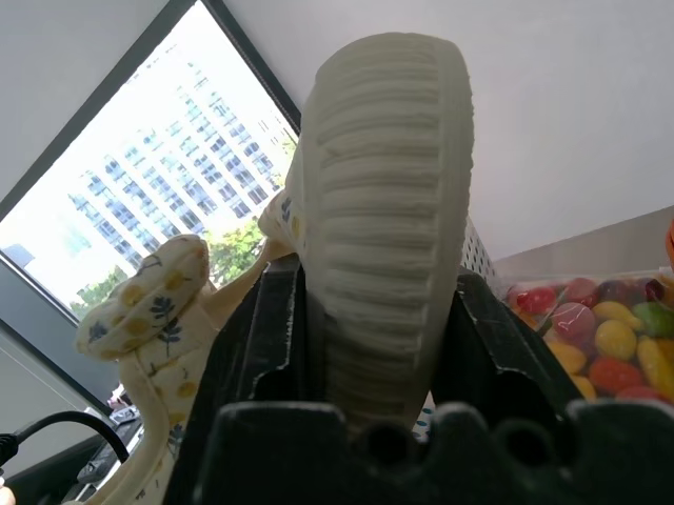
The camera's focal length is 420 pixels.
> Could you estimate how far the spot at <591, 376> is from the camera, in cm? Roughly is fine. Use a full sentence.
The spot at <591, 376> sits 30 cm from the camera.
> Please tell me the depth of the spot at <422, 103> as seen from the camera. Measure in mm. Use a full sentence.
The distance between the lens and the spot at <422, 103> is 65 mm.
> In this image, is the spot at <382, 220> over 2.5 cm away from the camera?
yes
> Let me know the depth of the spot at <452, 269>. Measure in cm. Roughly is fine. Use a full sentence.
The spot at <452, 269> has a depth from the camera of 7 cm.
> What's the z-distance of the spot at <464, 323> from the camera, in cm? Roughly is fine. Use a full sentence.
The spot at <464, 323> lies at roughly 7 cm from the camera.
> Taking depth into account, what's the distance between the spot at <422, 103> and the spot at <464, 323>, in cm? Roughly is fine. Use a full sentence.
As the crow flies, the spot at <422, 103> to the spot at <464, 323> is 4 cm.
